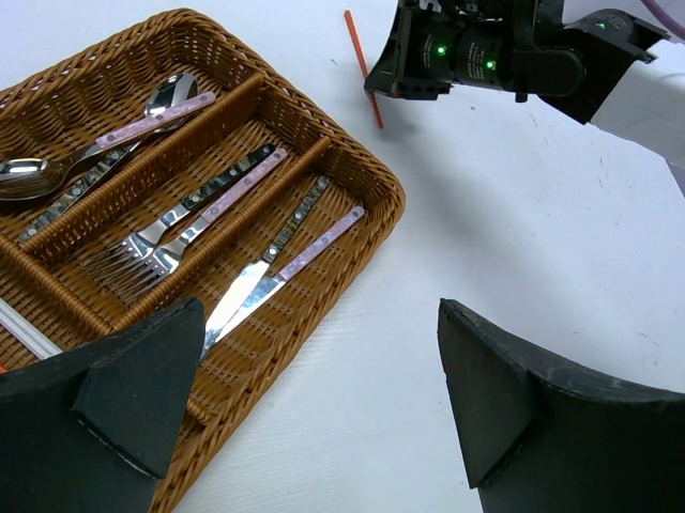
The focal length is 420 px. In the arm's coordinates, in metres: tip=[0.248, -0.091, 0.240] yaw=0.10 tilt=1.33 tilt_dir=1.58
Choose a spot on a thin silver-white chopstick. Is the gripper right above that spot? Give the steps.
Thin silver-white chopstick: at (21, 326)
Spot straight below the gripper: (236, 383)
Error right in the picture ≈ -0.156 m
Error up in the picture ≈ 0.035 m
Picture right, in the arm's axes = (cos(yaw), sin(yaw)) = (cos(0.10), sin(0.10)) = (0.995, 0.100)
Picture up, in the arm's axes = (-sin(yaw), cos(yaw)) = (-0.100, 0.995)
Move = error right × picture right + error up × picture up = -0.156 × (0.995, 0.100) + 0.035 × (-0.100, 0.995) = (-0.159, 0.019) m
New position = tip + move = (0.248, -0.091) + (-0.159, 0.019) = (0.089, -0.072) m
Distance to move = √((-0.159)² + 0.019²) = 0.160 m
Lined up (within 0.02 m)? 0.160 ≥ 0.02, so no
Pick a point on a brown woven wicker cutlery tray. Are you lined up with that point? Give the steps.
Brown woven wicker cutlery tray: at (386, 201)
Spot straight below the gripper: (236, 383)
Error right in the picture ≈ 0.123 m
Error up in the picture ≈ 0.176 m
Picture right, in the arm's axes = (cos(yaw), sin(yaw)) = (cos(0.10), sin(0.10)) = (0.995, 0.100)
Picture up, in the arm's axes = (-sin(yaw), cos(yaw)) = (-0.100, 0.995)
Move = error right × picture right + error up × picture up = 0.123 × (0.995, 0.100) + 0.176 × (-0.100, 0.995) = (0.105, 0.187) m
New position = tip + move = (0.248, -0.091) + (0.105, 0.187) = (0.353, 0.096) m
Distance to move = √(0.105² + 0.187²) = 0.214 m
Lined up (within 0.02 m)? 0.214 ≥ 0.02, so no
